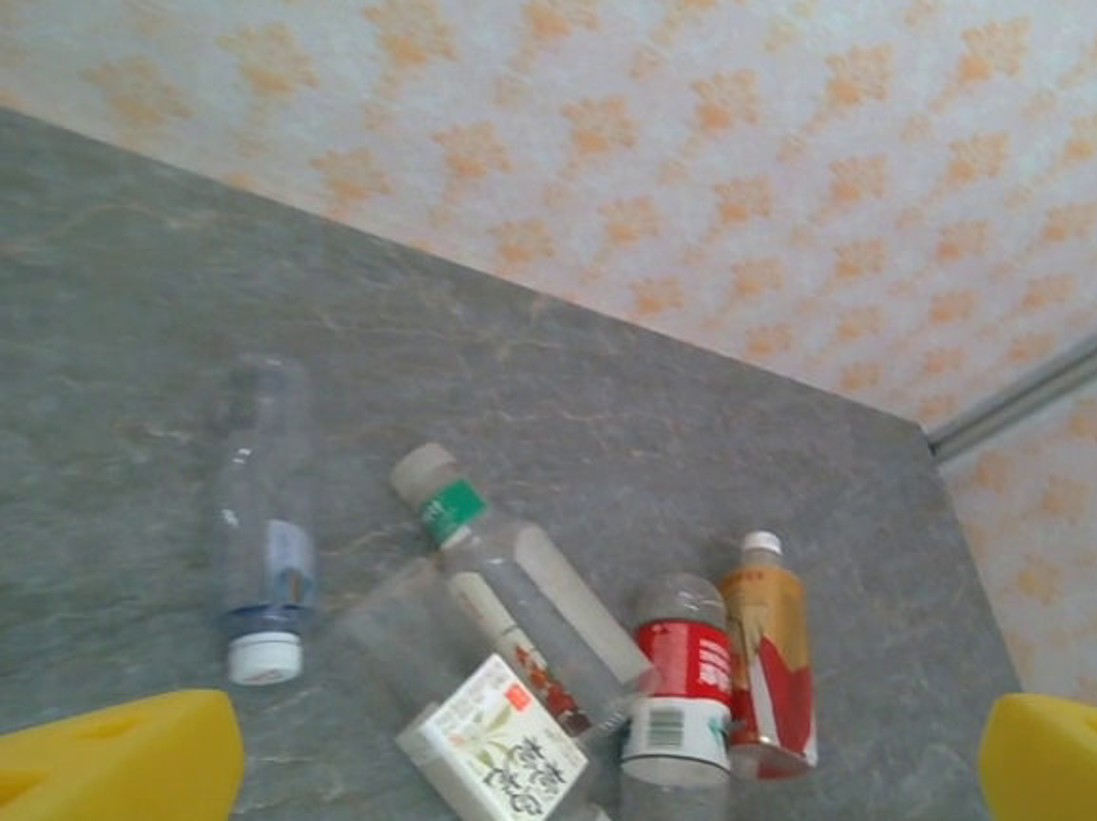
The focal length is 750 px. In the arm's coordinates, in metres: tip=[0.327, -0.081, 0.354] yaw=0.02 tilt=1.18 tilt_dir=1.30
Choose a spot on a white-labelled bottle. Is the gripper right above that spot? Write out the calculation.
White-labelled bottle: at (263, 491)
Spot straight below the gripper: below the picture
Gap right in the picture ≈ -0.021 m
Gap up in the picture ≈ 0.186 m
Picture right, in the arm's axes = (cos(yaw), sin(yaw)) = (cos(0.02), sin(0.02)) = (1.000, 0.020)
Picture up, in the arm's axes = (-sin(yaw), cos(yaw)) = (-0.020, 1.000)
Move = gap right × picture right + gap up × picture up = -0.021 × (1.000, 0.020) + 0.186 × (-0.020, 1.000) = (-0.025, 0.186) m
Target = tip + move = (0.327, -0.081) + (-0.025, 0.186) = (0.302, 0.105) m
Distance to move = √((-0.025)² + 0.186²) = 0.188 m
Lined up (within 0.02 m)? 0.188 ≥ 0.02, so no
